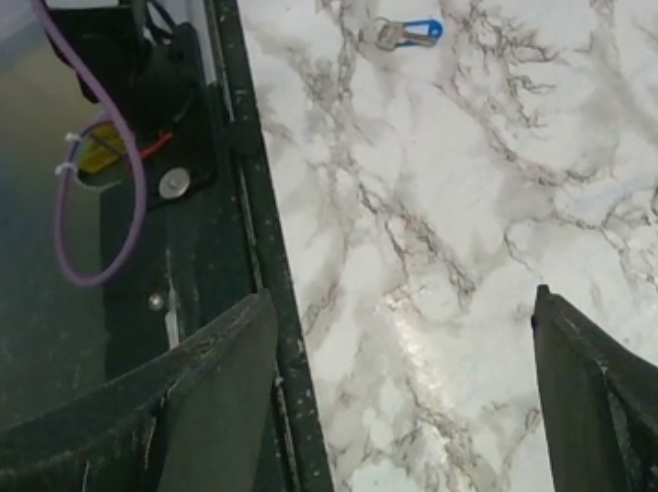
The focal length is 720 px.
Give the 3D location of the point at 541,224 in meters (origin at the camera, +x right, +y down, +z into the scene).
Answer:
(0.131, -0.013, 0.432)

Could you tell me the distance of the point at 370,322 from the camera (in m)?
0.462

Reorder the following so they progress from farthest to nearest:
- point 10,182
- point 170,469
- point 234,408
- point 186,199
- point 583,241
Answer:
point 10,182
point 186,199
point 583,241
point 234,408
point 170,469

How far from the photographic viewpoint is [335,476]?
428 mm

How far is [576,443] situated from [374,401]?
337mm

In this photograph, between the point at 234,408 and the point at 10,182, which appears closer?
the point at 234,408

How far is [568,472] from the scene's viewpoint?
112mm

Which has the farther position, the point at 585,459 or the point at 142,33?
the point at 142,33

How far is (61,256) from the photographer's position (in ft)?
2.047

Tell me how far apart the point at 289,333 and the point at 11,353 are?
0.808ft

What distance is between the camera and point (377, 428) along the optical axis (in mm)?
428

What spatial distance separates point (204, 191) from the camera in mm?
586

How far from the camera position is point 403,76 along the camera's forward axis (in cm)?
54.2

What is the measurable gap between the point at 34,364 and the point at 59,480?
56.3 centimetres

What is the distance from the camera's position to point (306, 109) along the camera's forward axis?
22.70 inches

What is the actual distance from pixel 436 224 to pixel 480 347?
0.302 ft

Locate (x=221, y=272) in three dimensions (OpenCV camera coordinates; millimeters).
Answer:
(-76, 19, 542)

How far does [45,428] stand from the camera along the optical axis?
0.088 m

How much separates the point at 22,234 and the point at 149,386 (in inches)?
24.36

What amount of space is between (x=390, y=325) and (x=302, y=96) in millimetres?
223

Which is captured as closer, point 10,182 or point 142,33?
point 142,33

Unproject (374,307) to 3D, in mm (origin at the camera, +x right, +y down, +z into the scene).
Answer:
(30, 39, 465)

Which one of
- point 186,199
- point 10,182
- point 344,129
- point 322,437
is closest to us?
point 322,437
